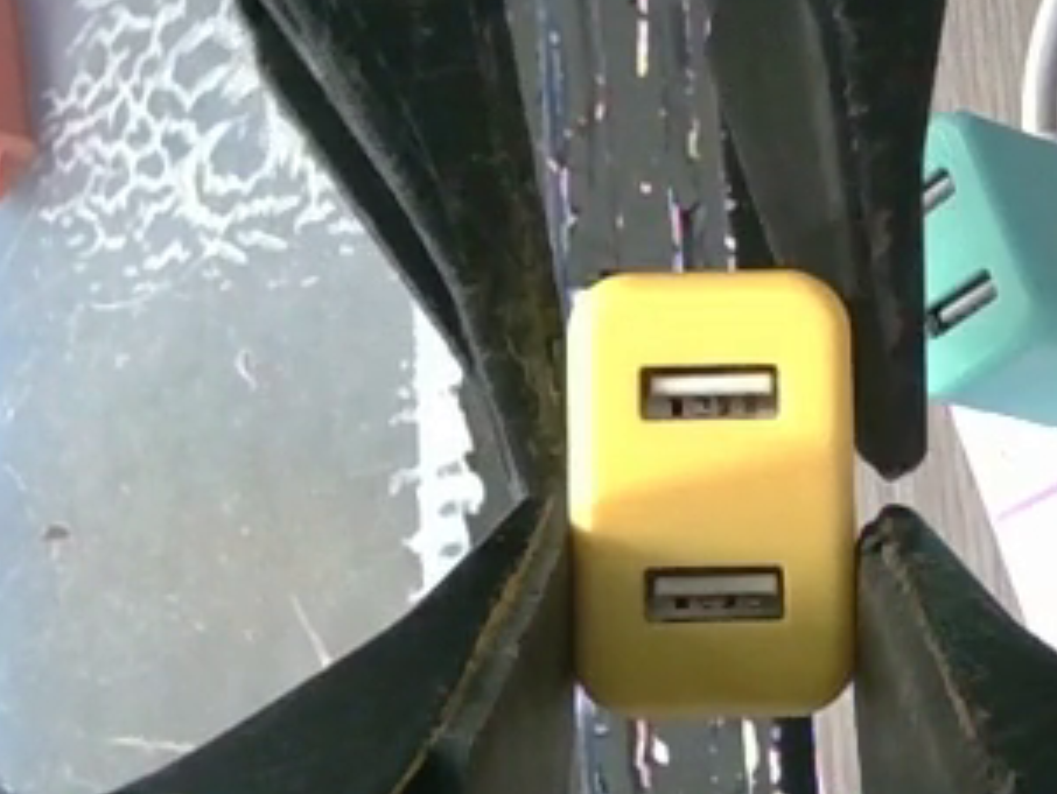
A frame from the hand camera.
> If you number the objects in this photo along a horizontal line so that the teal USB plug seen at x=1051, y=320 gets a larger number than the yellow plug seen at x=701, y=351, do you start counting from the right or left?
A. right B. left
B
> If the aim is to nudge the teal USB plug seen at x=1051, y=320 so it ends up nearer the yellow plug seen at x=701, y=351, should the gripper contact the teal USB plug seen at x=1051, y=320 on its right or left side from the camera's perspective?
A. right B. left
A
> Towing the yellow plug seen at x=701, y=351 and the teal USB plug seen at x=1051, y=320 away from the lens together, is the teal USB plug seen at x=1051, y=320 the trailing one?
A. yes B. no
B
